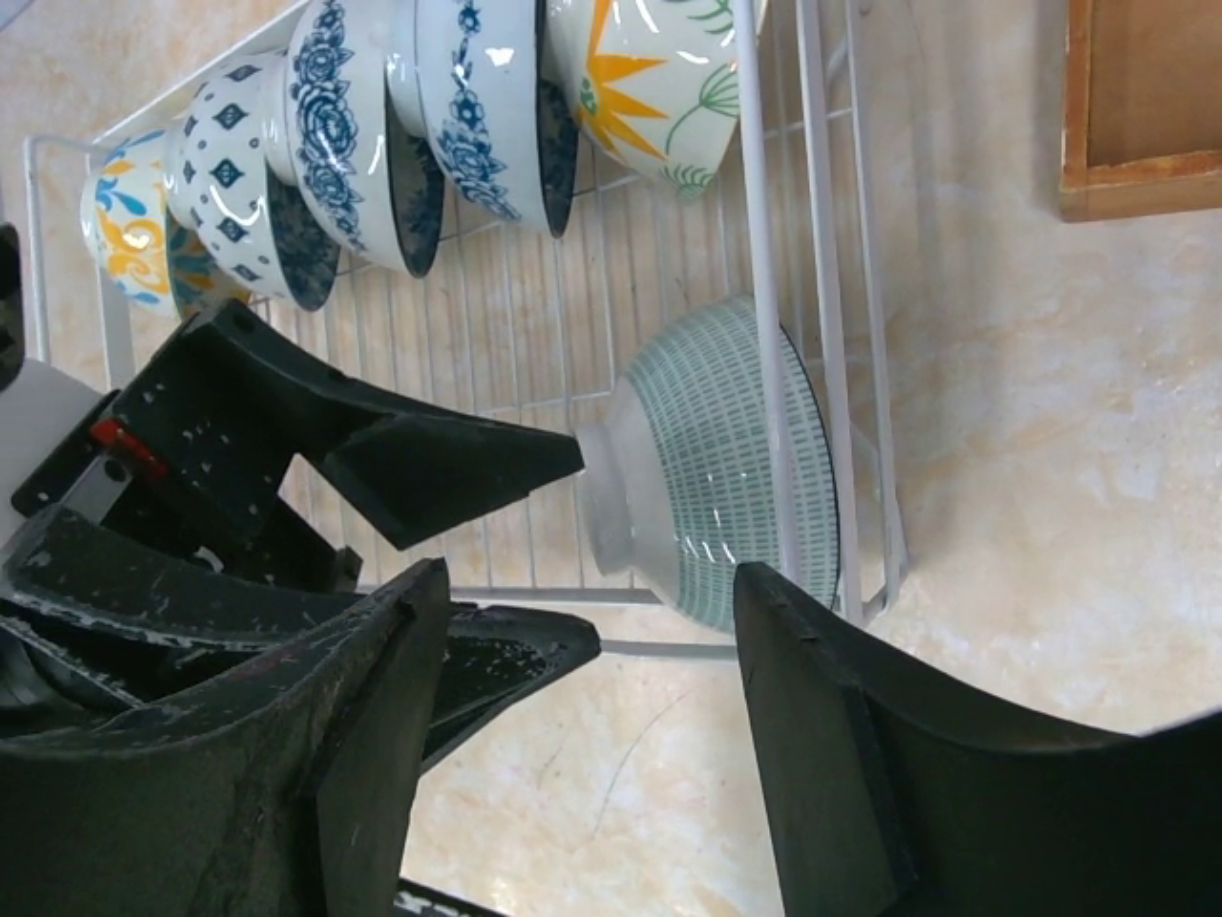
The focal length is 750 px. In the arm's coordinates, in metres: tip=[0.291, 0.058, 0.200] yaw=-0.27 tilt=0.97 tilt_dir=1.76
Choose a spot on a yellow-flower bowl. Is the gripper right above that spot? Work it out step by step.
Yellow-flower bowl: at (648, 79)
Where the gripper would land: (716, 534)
Offset right in the picture ≈ -0.022 m
Offset up in the picture ≈ 0.125 m
Picture right, in the arm's axes = (cos(yaw), sin(yaw)) = (cos(-0.27), sin(-0.27)) = (0.964, -0.267)
Picture up, in the arm's axes = (-sin(yaw), cos(yaw)) = (0.267, 0.964)
Move = offset right × picture right + offset up × picture up = -0.022 × (0.964, -0.267) + 0.125 × (0.267, 0.964) = (0.012, 0.126) m
Target = tip + move = (0.291, 0.058) + (0.012, 0.126) = (0.303, 0.184) m
Distance to move = √(0.012² + 0.126²) = 0.127 m
Lined up (within 0.02 m)? 0.127 ≥ 0.02, so no
